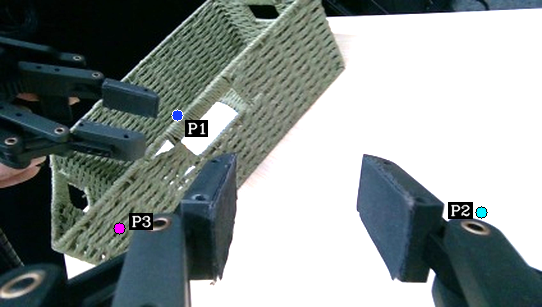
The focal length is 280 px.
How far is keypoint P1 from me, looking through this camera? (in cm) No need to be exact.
53

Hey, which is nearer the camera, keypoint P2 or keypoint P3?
keypoint P2

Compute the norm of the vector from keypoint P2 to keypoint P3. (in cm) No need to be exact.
32

